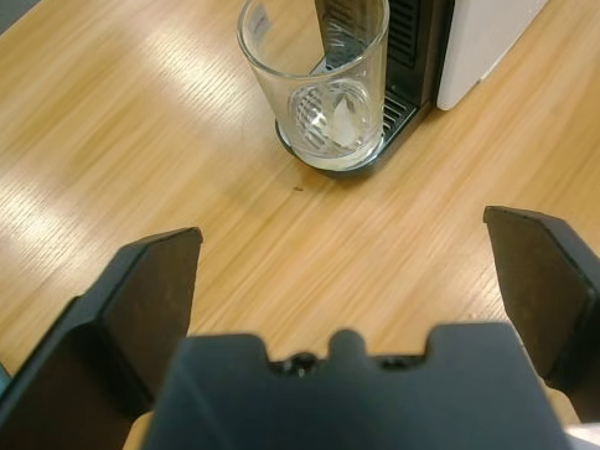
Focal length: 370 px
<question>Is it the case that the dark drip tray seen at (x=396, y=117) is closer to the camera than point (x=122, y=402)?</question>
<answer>nope</answer>
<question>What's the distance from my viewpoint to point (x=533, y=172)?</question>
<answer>The camera sees point (x=533, y=172) at a depth of 24.0 centimetres.</answer>
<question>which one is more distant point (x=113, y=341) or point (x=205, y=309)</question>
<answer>Checking point (x=113, y=341) against point (x=205, y=309), the farther from the camera turns out to be point (x=205, y=309).</answer>
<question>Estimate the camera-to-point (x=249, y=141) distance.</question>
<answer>From the lens, point (x=249, y=141) is about 29.9 centimetres away.</answer>
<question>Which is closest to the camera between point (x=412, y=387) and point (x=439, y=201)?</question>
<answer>Comparing point (x=412, y=387) and point (x=439, y=201), the smaller distance from the camera belongs to point (x=412, y=387).</answer>
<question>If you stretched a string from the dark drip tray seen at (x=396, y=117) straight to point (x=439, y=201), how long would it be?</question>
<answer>The estimated distance from point (x=439, y=201) to the dark drip tray seen at (x=396, y=117) is 6.4 centimetres.</answer>
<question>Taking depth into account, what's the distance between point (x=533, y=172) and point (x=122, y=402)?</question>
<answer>In the real scene, point (x=533, y=172) and point (x=122, y=402) are separated by 26.5 centimetres, point to point.</answer>
